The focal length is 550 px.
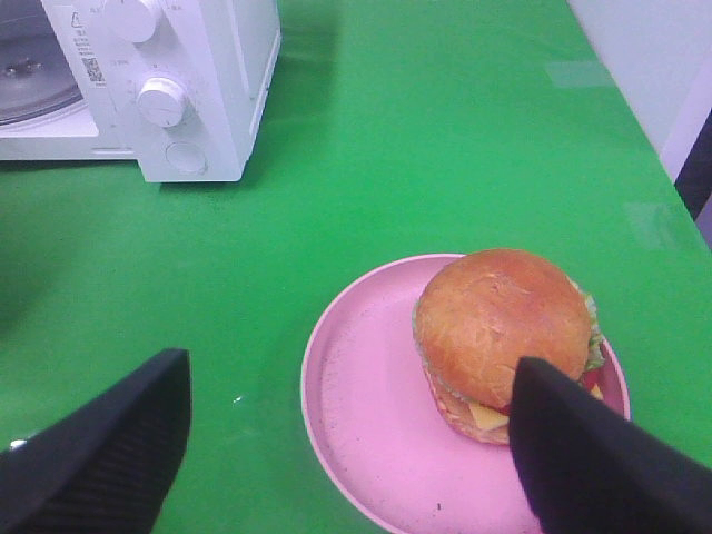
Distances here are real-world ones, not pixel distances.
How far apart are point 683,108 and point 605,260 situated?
18.1 centimetres

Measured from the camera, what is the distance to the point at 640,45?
59.7 cm

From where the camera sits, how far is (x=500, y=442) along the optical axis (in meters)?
0.341

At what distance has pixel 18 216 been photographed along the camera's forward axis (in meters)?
0.530

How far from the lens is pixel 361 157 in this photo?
0.571 m

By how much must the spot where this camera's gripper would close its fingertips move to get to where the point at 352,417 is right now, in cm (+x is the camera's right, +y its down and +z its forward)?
(-0.3, 8.2, 24.7)

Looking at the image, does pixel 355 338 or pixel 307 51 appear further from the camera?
pixel 307 51

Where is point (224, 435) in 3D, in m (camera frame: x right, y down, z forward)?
(-0.087, 0.126, 0.371)

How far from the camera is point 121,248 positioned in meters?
0.496

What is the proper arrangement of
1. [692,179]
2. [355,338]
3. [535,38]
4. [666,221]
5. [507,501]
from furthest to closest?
[535,38], [692,179], [666,221], [355,338], [507,501]

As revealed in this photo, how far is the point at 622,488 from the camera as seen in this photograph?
8.5cm

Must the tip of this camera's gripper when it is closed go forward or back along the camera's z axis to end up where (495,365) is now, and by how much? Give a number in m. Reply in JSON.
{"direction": "forward", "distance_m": 0.181}

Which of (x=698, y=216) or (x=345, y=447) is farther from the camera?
(x=698, y=216)

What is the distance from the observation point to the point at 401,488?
0.336 m

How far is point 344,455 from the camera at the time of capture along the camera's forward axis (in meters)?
0.350

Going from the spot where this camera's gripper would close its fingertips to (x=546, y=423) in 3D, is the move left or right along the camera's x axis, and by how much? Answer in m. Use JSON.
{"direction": "right", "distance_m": 0.037}

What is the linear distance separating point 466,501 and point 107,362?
0.271 metres

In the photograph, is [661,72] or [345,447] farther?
[661,72]

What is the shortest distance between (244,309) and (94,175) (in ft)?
0.818

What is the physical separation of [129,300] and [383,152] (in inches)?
11.09

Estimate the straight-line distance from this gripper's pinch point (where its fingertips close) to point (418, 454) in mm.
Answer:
253

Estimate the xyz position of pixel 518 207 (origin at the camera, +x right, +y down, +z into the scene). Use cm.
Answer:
(14.9, -3.5, 50.9)

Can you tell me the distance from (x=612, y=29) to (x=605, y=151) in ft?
0.659

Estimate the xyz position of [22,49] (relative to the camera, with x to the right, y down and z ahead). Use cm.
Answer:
(-37.8, -22.3, 63.6)

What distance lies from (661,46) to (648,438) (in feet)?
1.895

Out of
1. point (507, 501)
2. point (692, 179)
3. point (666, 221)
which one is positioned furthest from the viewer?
point (692, 179)

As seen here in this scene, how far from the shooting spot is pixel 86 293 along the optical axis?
462 mm
